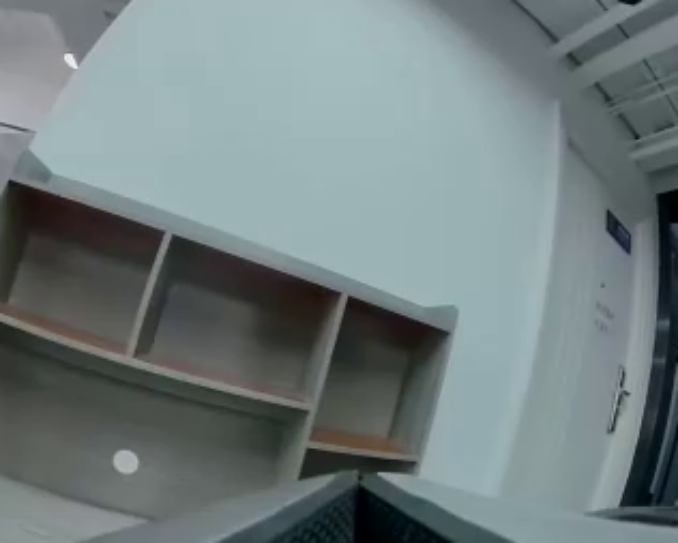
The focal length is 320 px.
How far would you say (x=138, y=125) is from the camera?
60.4 centimetres

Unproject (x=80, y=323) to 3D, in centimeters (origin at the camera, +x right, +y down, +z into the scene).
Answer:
(-49.1, 8.2, 52.2)

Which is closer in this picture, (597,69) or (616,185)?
(597,69)

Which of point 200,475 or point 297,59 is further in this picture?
point 297,59

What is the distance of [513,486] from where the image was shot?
2.790ft

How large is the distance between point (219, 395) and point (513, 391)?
2.742 ft

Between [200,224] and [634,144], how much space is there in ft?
7.694

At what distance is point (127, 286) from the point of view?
56.6cm

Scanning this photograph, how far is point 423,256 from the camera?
2.648 feet

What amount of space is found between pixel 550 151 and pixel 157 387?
1455mm

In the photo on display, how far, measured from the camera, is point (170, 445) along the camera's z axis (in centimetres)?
54.2

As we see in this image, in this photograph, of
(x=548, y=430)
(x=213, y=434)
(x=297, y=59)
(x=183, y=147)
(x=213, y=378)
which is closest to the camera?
(x=213, y=378)

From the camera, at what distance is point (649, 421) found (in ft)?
4.100

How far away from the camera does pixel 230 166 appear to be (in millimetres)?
663

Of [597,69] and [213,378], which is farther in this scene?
[597,69]

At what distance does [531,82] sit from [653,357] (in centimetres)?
164.4

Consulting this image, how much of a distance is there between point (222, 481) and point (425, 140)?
975 mm

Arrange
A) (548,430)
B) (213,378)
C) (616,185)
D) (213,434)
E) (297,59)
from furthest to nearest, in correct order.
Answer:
(616,185), (548,430), (297,59), (213,434), (213,378)

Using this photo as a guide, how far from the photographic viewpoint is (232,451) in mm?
579

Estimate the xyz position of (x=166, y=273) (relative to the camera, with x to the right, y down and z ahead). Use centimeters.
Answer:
(-29.6, -0.2, 52.7)

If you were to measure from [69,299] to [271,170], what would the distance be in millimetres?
479

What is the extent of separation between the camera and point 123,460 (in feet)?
1.655

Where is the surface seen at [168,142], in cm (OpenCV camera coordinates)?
(-34.9, -27.1, 62.3)
